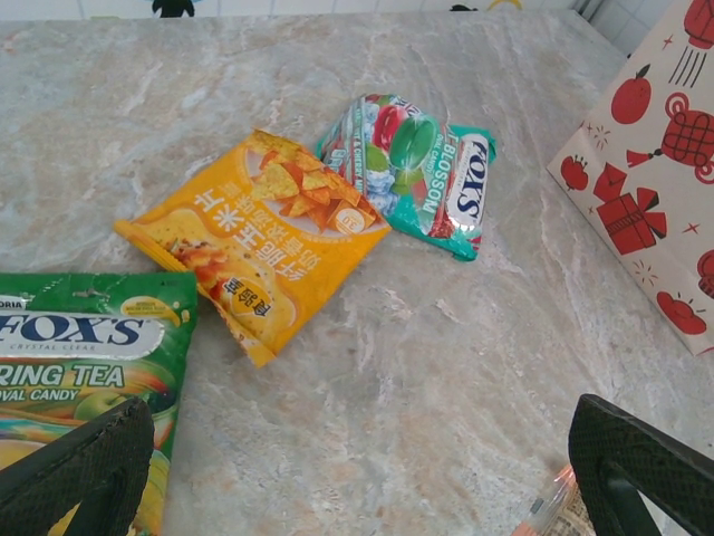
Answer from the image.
Out of the small orange bar at pixel (549, 508) and the teal packet at pixel (418, 173), closest to the camera is the small orange bar.
In camera coordinates, pixel (493, 174) has a depth of 16.2 in.
The camera's distance to the green packet at pixel (78, 357) comes out to 8.6 in.
